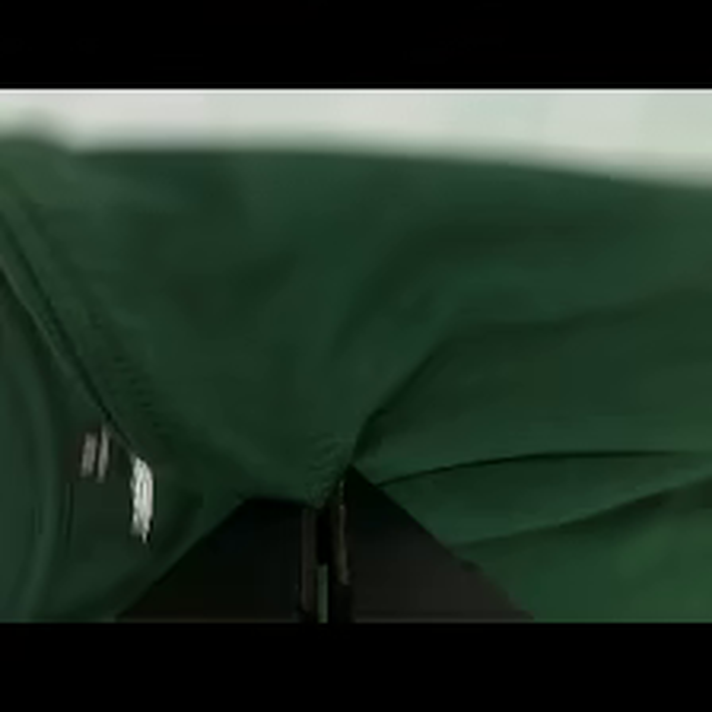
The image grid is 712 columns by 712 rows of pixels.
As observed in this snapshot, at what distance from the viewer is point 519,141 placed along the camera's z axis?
0.262 m

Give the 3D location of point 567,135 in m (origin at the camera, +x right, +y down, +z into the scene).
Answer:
(0.083, -0.083, 0.271)

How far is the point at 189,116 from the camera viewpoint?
0.222 metres

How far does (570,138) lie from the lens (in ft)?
0.890

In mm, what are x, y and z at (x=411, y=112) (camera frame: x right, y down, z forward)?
(26, -82, 245)

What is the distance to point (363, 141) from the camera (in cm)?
24.1

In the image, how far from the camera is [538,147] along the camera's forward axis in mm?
265

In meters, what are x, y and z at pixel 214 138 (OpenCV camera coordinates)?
(-0.035, -0.068, 0.225)

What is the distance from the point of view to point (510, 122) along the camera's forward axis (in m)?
0.262

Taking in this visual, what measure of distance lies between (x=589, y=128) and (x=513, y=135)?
0.031 meters

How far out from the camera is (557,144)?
0.881ft

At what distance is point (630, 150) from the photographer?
0.281 m

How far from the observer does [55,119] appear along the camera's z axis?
0.208 m
